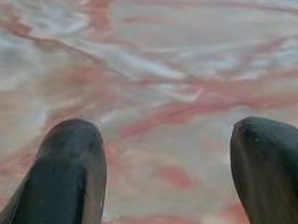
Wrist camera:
> the depth at pixel (66,5)?
(a) 112.1 centimeters
(b) 218.7 centimeters
(c) 57.4 centimeters
(d) 427.0 centimeters
c
> What depth does the camera see pixel (197,128) at?
(a) 133.3 centimeters
(b) 17.4 centimeters
(c) 67.6 centimeters
(d) 34.3 centimeters
d
> What's the distance to pixel (283,147) from the camera position?
(a) 8.3 centimeters
(b) 3.9 centimeters
a
> What depth does the camera see pixel (158,204) at?
(a) 56.6 centimeters
(b) 6.1 centimeters
(c) 26.9 centimeters
(d) 12.8 centimeters
c
> Measure pixel (158,204) to pixel (80,101), straight line.
(a) 47.1 centimeters
(b) 13.0 centimeters
(c) 24.7 centimeters
(d) 89.8 centimeters
b
> Is pixel (80,101) or is pixel (252,175) the farther one from the camera?
(a) pixel (252,175)
(b) pixel (80,101)
b
